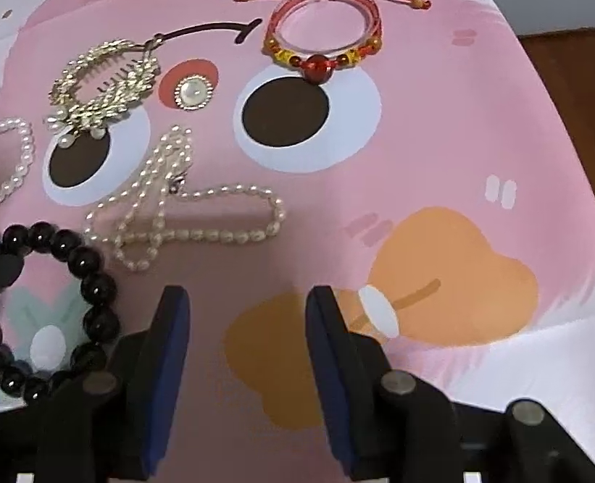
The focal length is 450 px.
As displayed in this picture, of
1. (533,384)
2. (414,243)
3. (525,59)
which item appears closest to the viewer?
(533,384)

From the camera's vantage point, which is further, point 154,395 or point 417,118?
point 417,118

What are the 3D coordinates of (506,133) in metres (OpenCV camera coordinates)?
(0.090, -0.043, 0.171)

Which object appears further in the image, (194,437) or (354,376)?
(194,437)

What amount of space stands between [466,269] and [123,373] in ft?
0.392

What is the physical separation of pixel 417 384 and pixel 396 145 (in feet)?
0.381

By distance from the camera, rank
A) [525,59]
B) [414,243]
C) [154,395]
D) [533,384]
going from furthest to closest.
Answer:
[525,59] → [414,243] → [533,384] → [154,395]

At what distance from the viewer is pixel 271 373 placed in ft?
0.500

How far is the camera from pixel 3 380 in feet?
0.499

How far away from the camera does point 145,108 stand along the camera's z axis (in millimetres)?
213

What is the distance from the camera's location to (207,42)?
0.736 ft

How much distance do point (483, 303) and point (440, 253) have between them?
2.5cm

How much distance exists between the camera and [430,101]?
183 mm

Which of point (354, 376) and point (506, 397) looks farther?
point (506, 397)

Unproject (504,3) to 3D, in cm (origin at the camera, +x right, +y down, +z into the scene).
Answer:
(51.4, -54.0, 86.5)

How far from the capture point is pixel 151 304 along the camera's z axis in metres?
0.171

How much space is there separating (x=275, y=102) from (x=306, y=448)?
0.148m

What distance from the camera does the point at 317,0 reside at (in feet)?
0.727

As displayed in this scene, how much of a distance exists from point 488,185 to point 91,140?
193 mm

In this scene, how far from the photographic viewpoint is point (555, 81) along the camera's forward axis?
92.5 centimetres

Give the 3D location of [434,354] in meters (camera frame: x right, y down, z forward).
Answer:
(0.047, 0.039, 0.145)

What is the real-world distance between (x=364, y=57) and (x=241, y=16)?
8.2cm

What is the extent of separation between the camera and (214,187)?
18.5 cm
